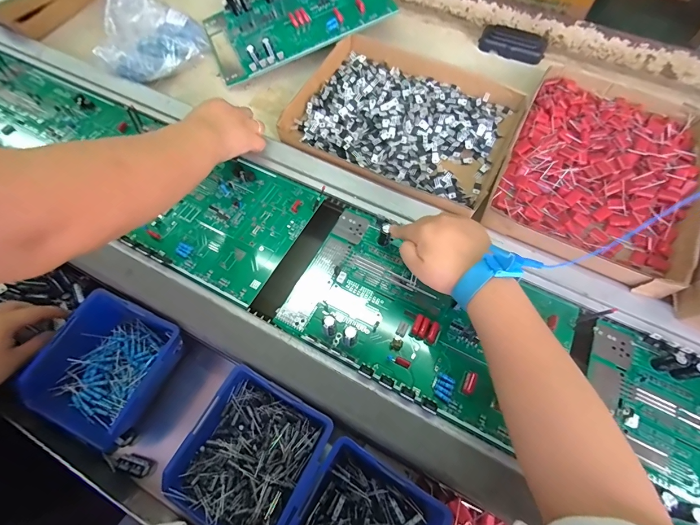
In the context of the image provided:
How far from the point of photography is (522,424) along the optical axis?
273 mm

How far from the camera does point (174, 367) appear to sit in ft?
1.327

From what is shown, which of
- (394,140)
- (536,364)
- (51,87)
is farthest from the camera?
(51,87)

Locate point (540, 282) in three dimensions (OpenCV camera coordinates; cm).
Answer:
(23.3, 2.5, 41.0)

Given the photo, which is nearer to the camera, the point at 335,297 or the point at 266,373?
the point at 266,373

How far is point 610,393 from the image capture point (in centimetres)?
35.5

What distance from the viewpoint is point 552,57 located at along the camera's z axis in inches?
22.72

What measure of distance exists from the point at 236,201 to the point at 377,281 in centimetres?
22.7

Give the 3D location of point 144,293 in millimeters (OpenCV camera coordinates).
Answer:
(-238, 36, 388)

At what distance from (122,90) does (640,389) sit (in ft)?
2.764

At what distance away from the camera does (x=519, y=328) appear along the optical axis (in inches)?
11.99

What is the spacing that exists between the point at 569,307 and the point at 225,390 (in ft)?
1.291

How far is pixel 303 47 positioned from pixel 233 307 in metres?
0.462

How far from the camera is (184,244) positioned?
1.402 feet

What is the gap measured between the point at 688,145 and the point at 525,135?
22.5cm

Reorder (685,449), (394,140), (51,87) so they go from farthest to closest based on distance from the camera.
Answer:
1. (51,87)
2. (394,140)
3. (685,449)

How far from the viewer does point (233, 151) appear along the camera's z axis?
1.373ft

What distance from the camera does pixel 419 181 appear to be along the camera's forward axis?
0.466 meters

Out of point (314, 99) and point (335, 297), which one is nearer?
point (335, 297)

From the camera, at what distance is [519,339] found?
301 mm

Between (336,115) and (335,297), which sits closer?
(335,297)

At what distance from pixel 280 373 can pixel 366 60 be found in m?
0.517

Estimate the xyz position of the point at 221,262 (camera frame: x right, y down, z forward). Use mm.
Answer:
(-161, 0, 418)
